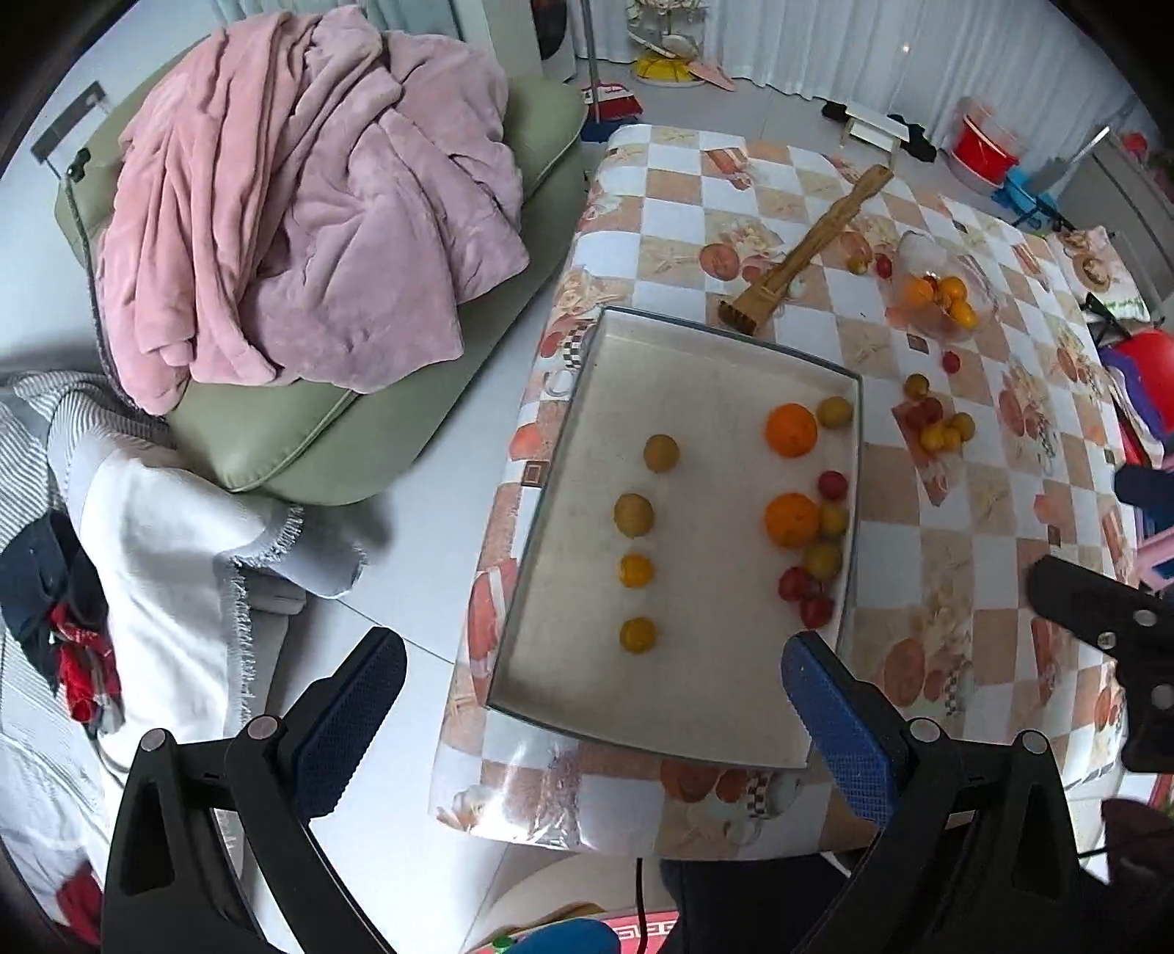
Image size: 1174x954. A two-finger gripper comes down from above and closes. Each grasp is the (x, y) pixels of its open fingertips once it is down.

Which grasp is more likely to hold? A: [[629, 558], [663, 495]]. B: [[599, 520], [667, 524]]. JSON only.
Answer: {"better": "B", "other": "blocked"}

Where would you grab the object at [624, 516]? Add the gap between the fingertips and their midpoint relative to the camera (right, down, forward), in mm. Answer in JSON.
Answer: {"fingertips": [[598, 515], [668, 525]], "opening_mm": 47, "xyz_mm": [28, 12, 297]}

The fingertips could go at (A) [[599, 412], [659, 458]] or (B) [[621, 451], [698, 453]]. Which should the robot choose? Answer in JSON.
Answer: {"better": "B", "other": "finger_hits_object"}

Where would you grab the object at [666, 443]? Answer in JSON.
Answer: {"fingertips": [[629, 451], [691, 466]]}

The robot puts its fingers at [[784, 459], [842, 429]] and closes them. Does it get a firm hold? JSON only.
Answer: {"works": false, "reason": "slips"}

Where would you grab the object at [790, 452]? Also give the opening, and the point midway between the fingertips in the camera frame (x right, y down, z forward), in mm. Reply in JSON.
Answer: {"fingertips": [[756, 409], [817, 463]], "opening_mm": 60, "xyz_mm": [143, -48, 305]}

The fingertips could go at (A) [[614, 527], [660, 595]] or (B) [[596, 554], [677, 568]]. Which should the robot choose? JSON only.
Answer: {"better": "B", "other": "blocked"}

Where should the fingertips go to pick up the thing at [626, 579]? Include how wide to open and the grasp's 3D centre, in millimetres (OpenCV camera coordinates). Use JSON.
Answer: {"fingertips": [[602, 572], [668, 571]], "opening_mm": 42, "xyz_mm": [28, 45, 289]}

